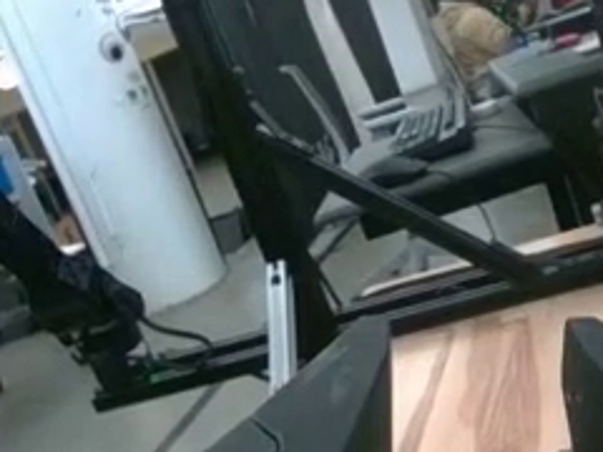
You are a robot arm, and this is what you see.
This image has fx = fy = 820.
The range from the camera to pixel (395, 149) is 48.6 in.
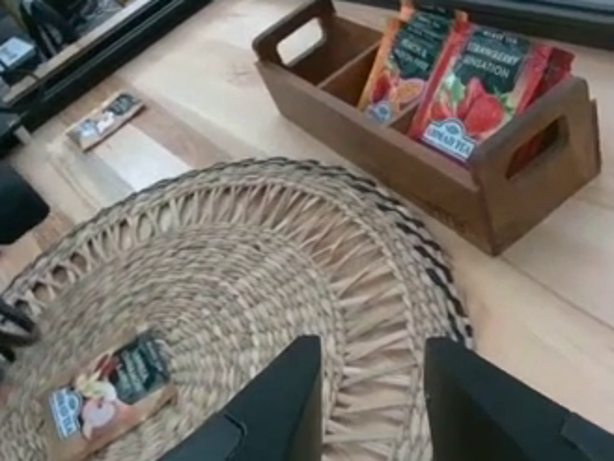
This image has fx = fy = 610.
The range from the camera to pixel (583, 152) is 11.8 in.
